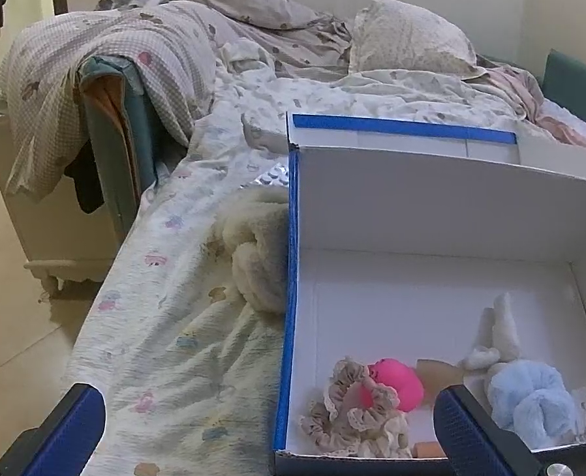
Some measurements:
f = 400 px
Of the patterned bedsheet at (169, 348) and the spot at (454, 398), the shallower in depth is the spot at (454, 398).
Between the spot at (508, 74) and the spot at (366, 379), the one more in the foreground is the spot at (366, 379).
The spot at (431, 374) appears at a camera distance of 30.1 centimeters.
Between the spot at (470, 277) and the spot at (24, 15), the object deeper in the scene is the spot at (24, 15).
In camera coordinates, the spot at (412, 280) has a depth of 37.6 centimeters.
